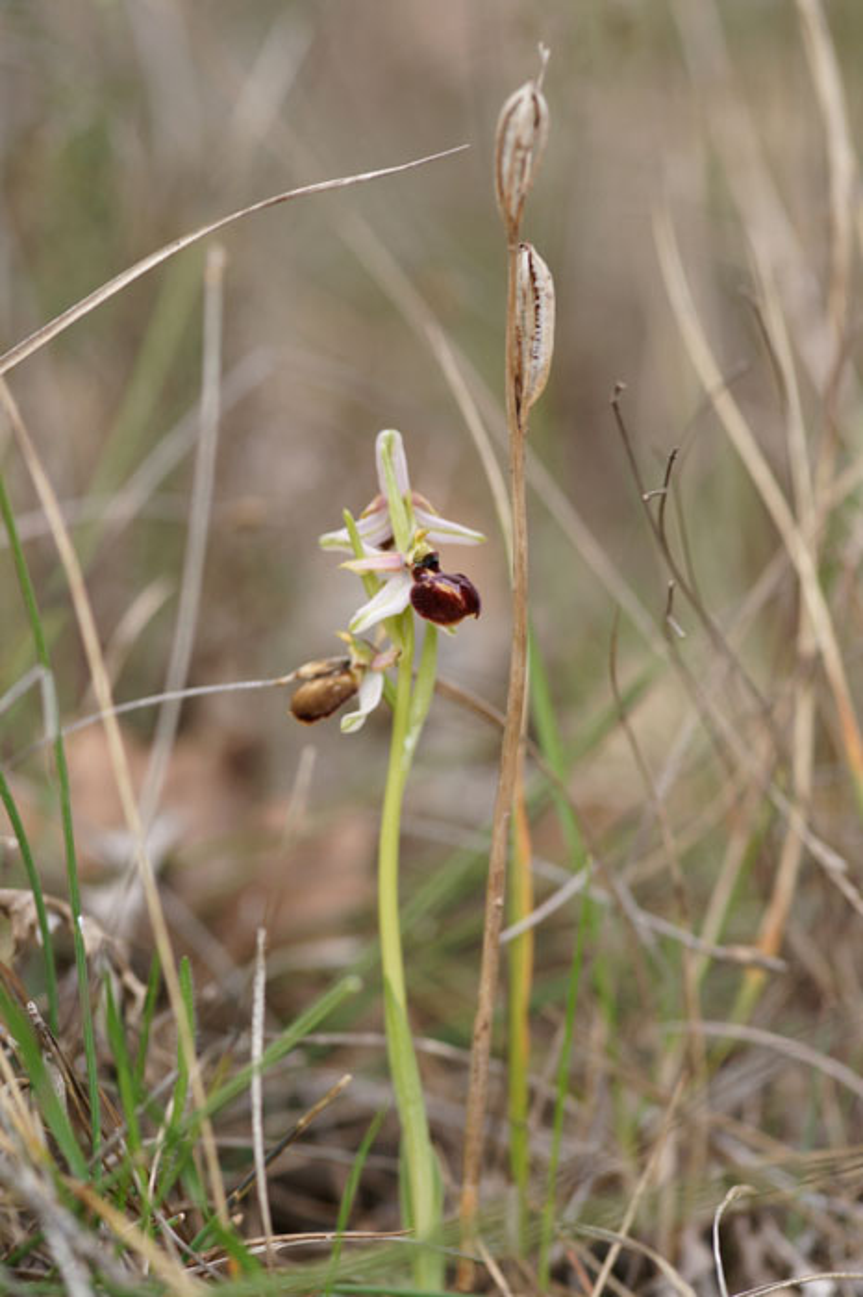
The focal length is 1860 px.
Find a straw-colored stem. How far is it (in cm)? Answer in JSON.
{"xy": [502, 805], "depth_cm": 28.1}
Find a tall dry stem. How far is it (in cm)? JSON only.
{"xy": [523, 395], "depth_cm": 26.6}
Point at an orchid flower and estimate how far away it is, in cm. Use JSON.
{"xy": [404, 549], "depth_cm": 27.9}
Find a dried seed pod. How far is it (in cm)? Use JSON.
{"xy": [532, 325], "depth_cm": 26.0}
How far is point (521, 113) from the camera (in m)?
0.254
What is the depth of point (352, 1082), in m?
0.373
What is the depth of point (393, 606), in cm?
27.4
